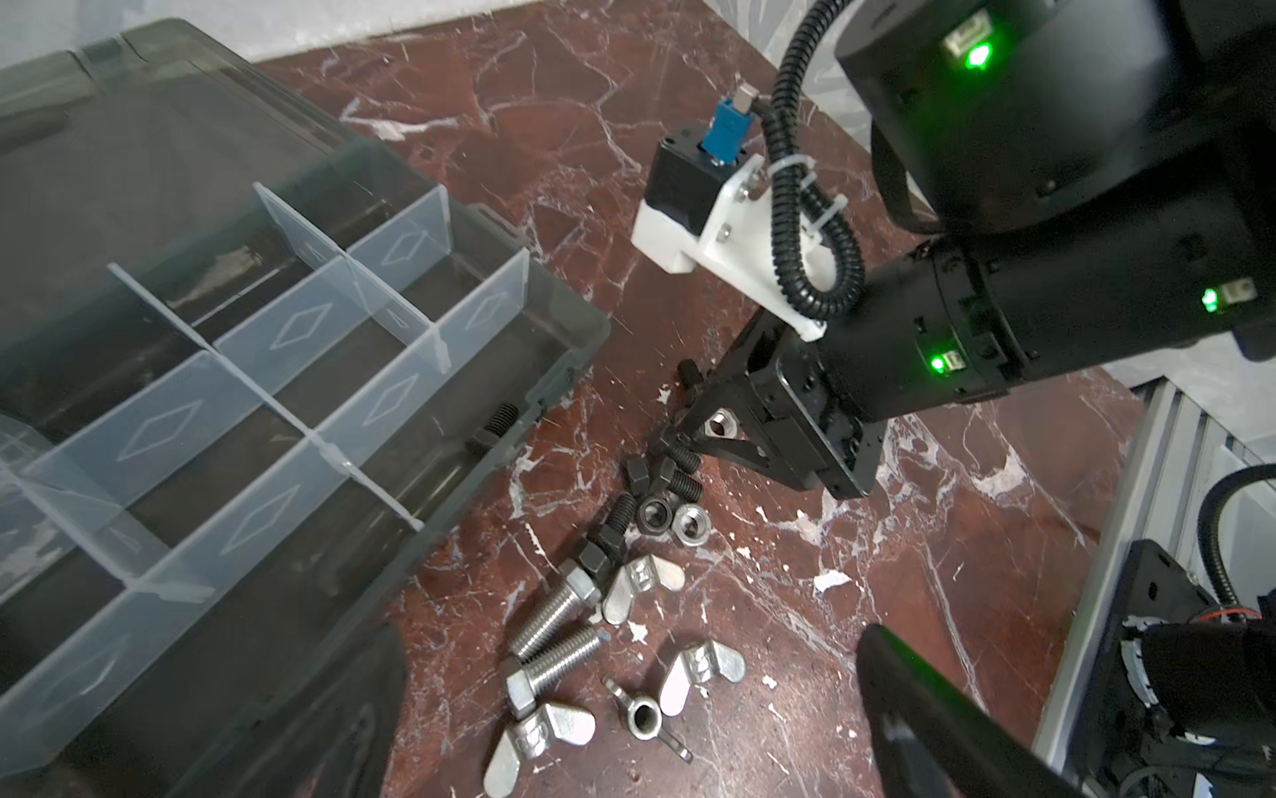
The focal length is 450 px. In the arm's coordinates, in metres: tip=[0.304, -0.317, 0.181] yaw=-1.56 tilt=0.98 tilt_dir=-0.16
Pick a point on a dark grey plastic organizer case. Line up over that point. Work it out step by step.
Dark grey plastic organizer case: at (286, 477)
Where the gripper would land: (559, 656)
Error right in the image ≈ -0.128 m
Error up in the image ≈ 0.066 m
Image right, in the arm's axes = (cos(yaw), sin(yaw)) = (cos(-1.56), sin(-1.56)) = (0.011, -1.000)
Image up, in the arm's axes = (-sin(yaw), cos(yaw)) = (1.000, 0.011)
Move = error right · image right + error up · image up = -0.128 · (0.011, -1.000) + 0.066 · (1.000, 0.011) = (0.065, 0.129) m
Target = tip + move = (0.304, -0.317) + (0.065, 0.129) = (0.369, -0.188) m
Distance to move = √(0.065² + 0.129²) = 0.144 m
Lined up to begin with (within 0.02 m)? 0.144 ≥ 0.02, so no
